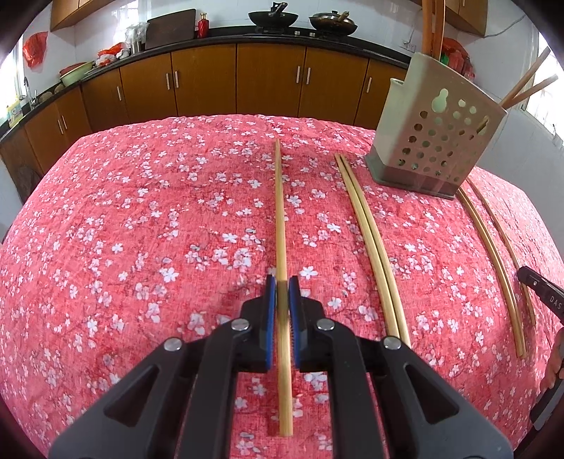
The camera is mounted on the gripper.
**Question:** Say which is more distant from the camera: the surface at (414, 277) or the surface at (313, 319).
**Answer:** surface at (414, 277)

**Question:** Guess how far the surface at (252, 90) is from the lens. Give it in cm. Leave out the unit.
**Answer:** 104.1

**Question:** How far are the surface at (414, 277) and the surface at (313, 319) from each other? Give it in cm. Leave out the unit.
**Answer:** 10.1

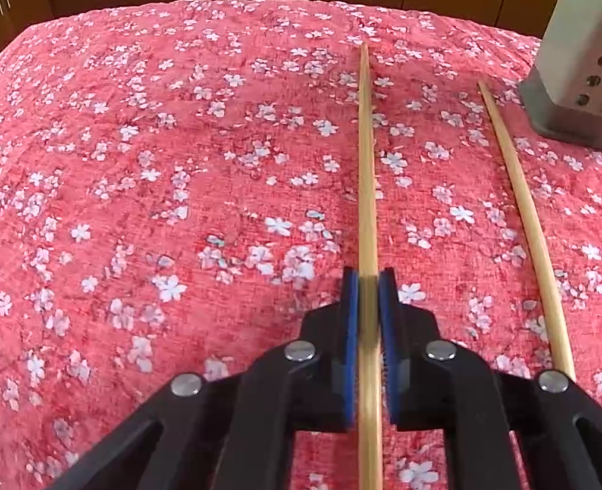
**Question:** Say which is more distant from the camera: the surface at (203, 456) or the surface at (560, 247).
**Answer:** surface at (560, 247)

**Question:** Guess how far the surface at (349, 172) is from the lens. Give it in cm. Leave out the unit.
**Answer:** 15.8

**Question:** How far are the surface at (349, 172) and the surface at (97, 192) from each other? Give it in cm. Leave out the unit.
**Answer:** 12.0

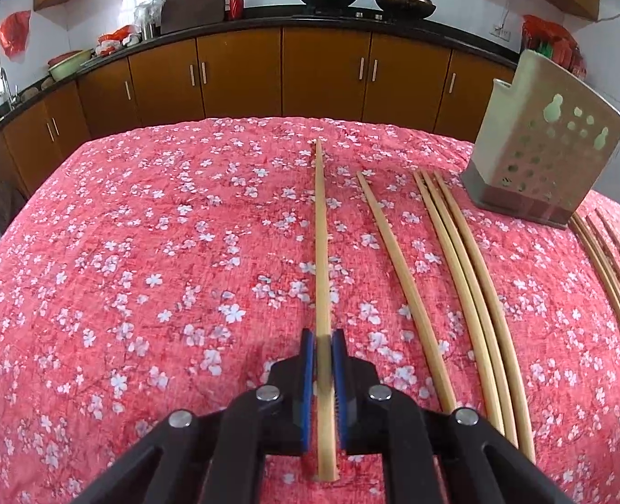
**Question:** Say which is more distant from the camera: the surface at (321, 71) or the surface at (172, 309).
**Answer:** surface at (321, 71)

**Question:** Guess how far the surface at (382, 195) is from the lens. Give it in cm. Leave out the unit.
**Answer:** 20.6

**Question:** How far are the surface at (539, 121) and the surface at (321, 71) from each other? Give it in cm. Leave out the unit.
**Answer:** 114.6

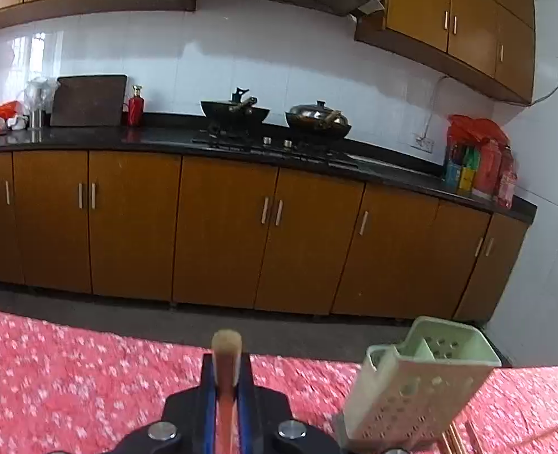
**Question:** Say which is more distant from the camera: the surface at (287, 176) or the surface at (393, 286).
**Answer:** surface at (393, 286)

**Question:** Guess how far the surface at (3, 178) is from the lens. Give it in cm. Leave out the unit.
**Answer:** 110.7

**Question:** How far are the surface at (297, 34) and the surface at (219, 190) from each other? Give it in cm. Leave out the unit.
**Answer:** 103.8

